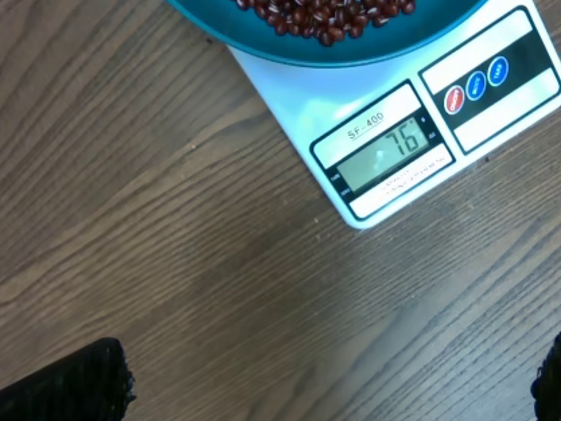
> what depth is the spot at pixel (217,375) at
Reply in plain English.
Looking through the camera, the spot at pixel (217,375) is about 0.304m away.
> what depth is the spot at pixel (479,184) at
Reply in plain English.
Looking through the camera, the spot at pixel (479,184) is about 0.260m away.
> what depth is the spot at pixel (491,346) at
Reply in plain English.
Looking through the camera, the spot at pixel (491,346) is about 0.277m away.
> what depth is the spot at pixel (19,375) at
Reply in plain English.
Looking through the camera, the spot at pixel (19,375) is about 0.321m away.
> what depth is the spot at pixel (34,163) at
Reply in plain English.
Looking through the camera, the spot at pixel (34,163) is about 0.294m away.
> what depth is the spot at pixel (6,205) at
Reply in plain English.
Looking through the camera, the spot at pixel (6,205) is about 0.301m away.
